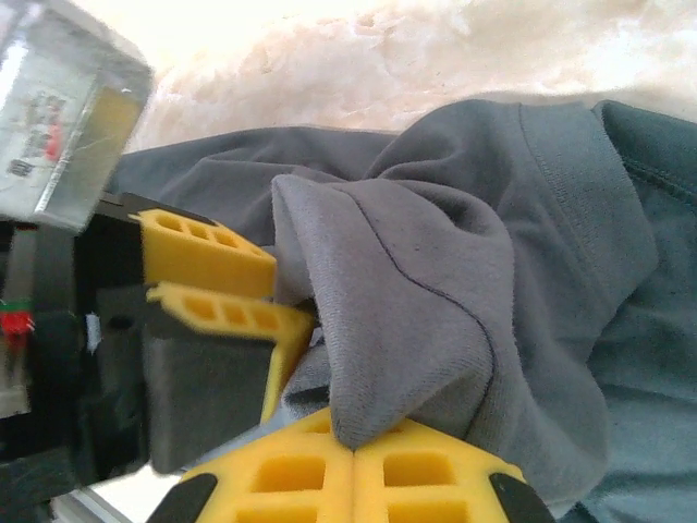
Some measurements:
**Question:** Tell me which of pixel x=659, y=462 and pixel x=88, y=475 sits nearer to the lens.
[A] pixel x=88, y=475
[B] pixel x=659, y=462
**Answer:** A

**Question:** Which of the two, pixel x=36, y=82 or pixel x=489, y=109, is further from the camera?
[A] pixel x=36, y=82
[B] pixel x=489, y=109
**Answer:** B

**Question:** Can you tell me which is farther away, pixel x=321, y=82 or pixel x=581, y=126?
[A] pixel x=321, y=82
[B] pixel x=581, y=126
**Answer:** A

**Question:** Measure the straight-line distance from pixel x=489, y=109 to pixel x=659, y=462.
[A] 22.4 centimeters
[B] 15.8 centimeters
**Answer:** B

**Question:** What's the straight distance from pixel x=514, y=482 over to pixel x=321, y=82?
[A] 40.9 centimeters
[B] 28.5 centimeters
**Answer:** B

**Question:** Would you say pixel x=514, y=482 sits under 4 centimeters away from the camera?
[A] Yes
[B] No
**Answer:** B

